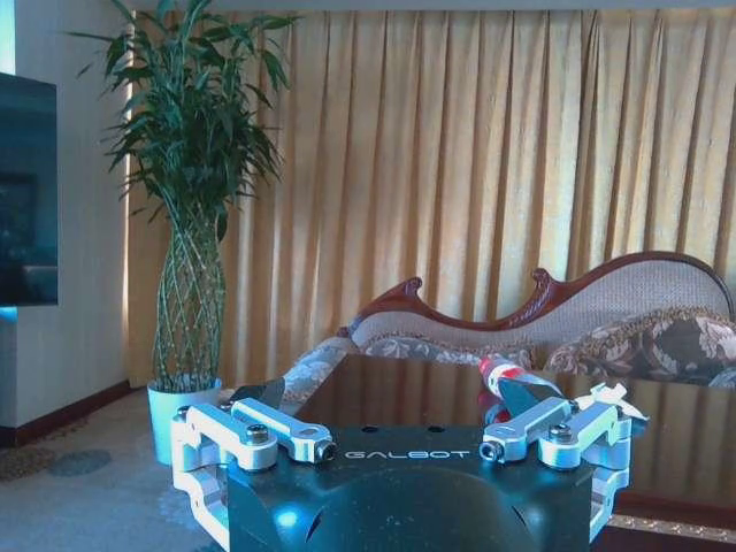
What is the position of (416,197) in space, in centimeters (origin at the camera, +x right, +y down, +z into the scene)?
(27.0, -48.3, 260.5)

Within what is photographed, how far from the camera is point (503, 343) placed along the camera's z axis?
192.7 cm

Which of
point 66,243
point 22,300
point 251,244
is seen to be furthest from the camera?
point 251,244

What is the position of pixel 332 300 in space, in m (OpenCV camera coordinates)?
(-0.221, 0.116, 2.717)

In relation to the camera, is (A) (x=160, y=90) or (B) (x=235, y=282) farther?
(B) (x=235, y=282)

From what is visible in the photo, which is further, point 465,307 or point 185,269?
point 465,307

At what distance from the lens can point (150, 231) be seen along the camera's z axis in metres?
2.790

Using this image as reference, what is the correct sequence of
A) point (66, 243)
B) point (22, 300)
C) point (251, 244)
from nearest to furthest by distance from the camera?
1. point (22, 300)
2. point (66, 243)
3. point (251, 244)

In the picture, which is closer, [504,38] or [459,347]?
[459,347]

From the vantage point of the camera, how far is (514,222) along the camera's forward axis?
253.2 cm

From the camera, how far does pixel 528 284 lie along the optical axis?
253.7cm

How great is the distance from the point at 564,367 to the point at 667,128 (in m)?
1.611

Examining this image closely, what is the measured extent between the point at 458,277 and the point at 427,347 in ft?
2.712

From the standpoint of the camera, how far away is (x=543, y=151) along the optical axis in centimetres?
250.2

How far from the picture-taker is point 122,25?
2.594 metres

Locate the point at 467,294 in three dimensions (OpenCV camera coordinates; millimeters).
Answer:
(560, 78, 2601)

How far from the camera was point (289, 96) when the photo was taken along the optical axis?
2652 millimetres

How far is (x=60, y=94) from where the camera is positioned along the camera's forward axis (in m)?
2.244

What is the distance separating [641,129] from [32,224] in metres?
3.016

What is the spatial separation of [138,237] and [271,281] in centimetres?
88.6

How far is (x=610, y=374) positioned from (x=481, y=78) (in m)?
1.710

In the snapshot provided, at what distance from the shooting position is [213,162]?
197.3cm

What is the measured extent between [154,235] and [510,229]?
2.132 metres
